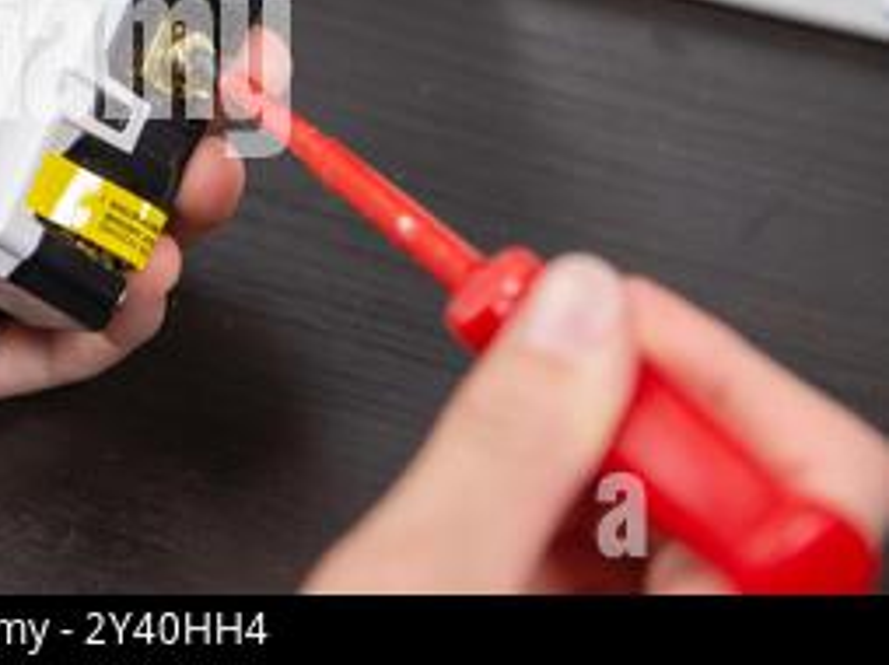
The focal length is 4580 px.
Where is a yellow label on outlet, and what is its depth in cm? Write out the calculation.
Location: (96, 211)
Endpoints: (36, 176), (155, 243)
Size in the image = sqrt((155 - 36)^2 + (243 - 176)^2) = 137 px
Real size: about 2.3 cm
Depth = focal length * real size / size in the image = 4580 * 2.3 / 137 = 76.9 cm
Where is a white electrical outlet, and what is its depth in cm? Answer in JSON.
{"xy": [57, 99], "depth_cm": 75.5}
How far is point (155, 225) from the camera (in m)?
0.775
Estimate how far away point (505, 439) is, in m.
0.664
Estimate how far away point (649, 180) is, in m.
0.835
